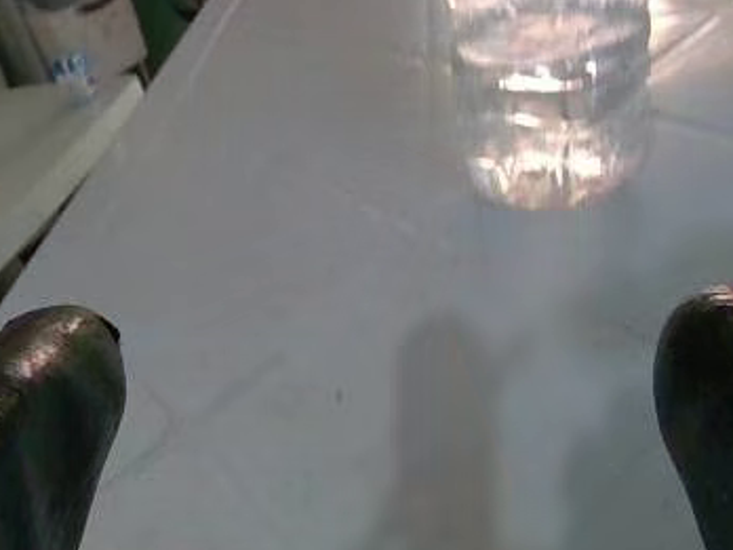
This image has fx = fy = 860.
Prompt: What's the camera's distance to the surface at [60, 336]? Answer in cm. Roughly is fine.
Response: 9

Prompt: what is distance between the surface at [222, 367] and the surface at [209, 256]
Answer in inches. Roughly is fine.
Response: 3

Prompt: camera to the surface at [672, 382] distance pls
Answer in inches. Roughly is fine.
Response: 4

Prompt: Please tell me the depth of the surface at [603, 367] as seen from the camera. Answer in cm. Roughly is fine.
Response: 22

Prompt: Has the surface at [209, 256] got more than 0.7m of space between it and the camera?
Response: No.

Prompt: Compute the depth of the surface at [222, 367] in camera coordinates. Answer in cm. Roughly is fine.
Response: 26

